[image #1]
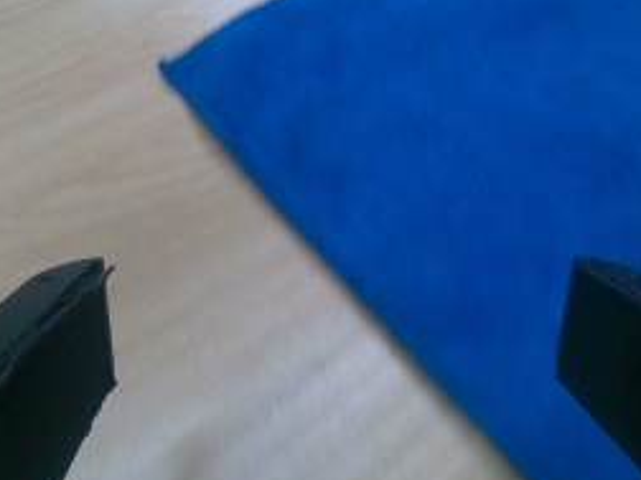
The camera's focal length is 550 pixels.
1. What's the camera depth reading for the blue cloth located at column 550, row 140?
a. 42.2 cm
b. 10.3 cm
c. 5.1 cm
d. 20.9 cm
d
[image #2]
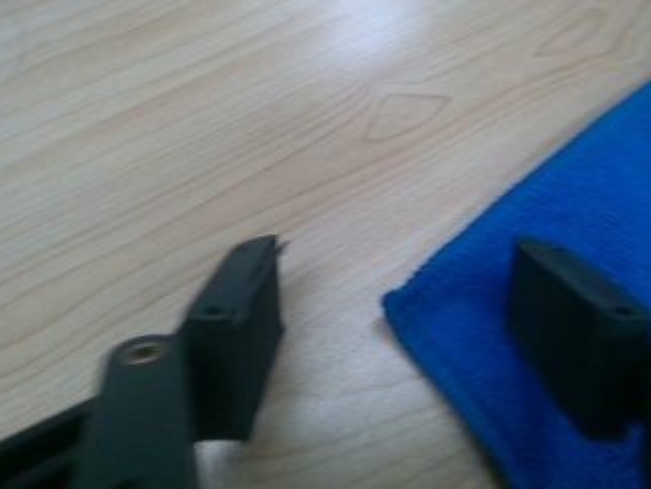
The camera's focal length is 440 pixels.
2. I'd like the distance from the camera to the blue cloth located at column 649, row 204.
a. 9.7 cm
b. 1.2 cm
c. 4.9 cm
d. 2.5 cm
a
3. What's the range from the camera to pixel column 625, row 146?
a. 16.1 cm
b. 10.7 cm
b
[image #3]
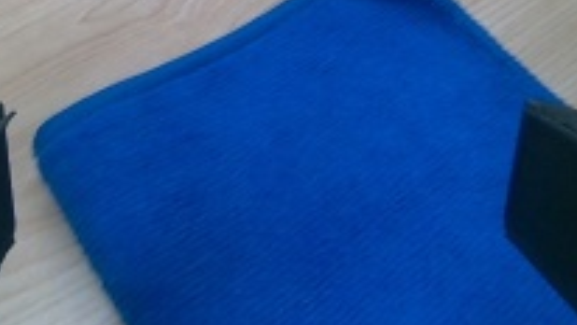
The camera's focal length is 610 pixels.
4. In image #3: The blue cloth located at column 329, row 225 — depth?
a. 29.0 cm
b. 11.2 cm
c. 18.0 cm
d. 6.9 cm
c
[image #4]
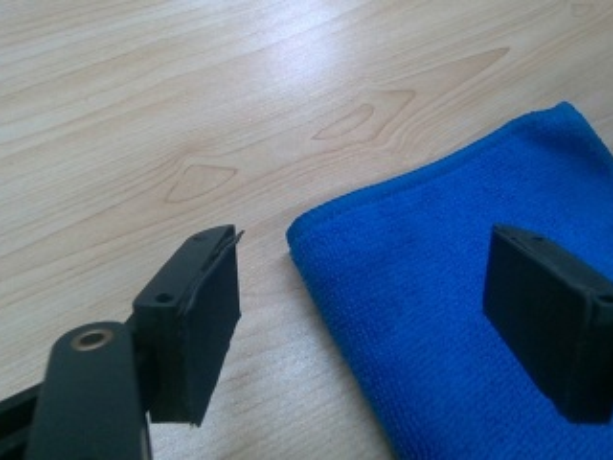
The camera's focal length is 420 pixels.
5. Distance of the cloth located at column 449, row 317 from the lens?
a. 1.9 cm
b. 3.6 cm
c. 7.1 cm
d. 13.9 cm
d
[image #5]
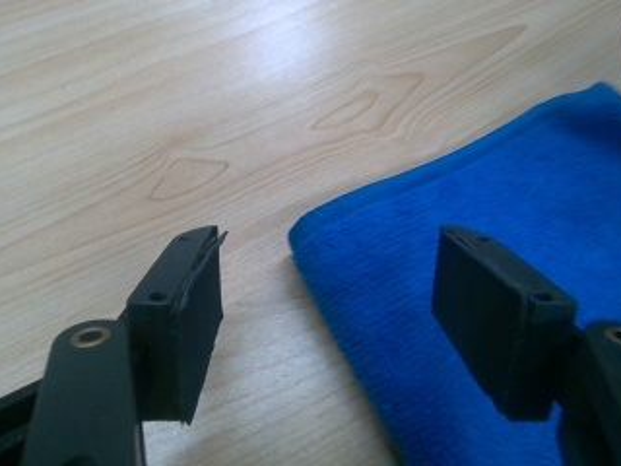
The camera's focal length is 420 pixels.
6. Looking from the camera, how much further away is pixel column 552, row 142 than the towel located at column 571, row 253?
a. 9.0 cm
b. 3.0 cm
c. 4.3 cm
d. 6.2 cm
b
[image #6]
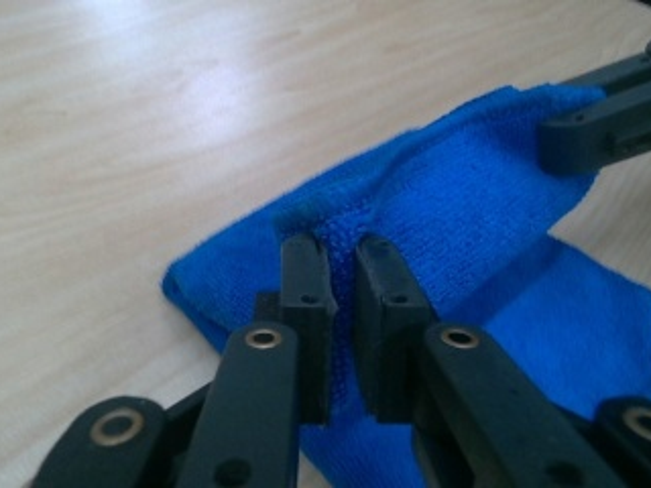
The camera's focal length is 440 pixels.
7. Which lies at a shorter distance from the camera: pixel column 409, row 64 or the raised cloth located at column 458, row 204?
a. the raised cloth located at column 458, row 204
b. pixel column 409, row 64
a
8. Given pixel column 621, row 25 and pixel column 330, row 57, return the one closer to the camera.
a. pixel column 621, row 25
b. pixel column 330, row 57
b
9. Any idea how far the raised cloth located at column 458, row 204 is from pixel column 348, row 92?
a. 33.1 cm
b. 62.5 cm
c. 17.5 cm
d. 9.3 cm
c
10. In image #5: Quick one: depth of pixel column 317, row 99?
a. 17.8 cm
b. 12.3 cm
a
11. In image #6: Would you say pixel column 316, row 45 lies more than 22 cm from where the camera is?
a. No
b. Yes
b
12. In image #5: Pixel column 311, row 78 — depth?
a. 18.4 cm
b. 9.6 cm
a
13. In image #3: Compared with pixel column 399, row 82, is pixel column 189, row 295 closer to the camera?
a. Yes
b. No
a
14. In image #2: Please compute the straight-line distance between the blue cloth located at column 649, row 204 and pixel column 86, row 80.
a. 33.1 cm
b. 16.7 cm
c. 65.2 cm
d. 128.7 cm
b
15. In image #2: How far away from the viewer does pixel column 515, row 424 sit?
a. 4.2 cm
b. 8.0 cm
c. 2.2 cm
b
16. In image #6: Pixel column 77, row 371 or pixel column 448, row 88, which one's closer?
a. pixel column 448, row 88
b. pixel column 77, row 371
b
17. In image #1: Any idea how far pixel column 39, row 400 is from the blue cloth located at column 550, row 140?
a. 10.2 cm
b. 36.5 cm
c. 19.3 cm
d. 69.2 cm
c
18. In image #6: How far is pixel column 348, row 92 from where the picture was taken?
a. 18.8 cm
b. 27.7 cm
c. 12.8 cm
b
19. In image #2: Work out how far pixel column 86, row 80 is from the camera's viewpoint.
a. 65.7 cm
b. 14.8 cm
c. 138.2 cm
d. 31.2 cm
b
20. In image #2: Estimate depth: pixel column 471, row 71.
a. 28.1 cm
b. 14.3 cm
b
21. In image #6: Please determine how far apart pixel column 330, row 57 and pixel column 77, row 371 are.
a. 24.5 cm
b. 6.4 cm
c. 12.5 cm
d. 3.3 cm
a
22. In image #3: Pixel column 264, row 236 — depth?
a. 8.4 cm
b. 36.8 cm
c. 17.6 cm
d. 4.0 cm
c
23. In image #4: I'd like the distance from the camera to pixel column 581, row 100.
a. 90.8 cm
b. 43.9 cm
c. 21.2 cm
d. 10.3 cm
c
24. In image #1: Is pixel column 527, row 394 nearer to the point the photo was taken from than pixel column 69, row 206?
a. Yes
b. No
a
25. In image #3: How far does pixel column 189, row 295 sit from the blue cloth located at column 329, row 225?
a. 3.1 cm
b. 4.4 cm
b
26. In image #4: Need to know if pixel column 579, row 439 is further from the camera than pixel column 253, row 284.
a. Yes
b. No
b
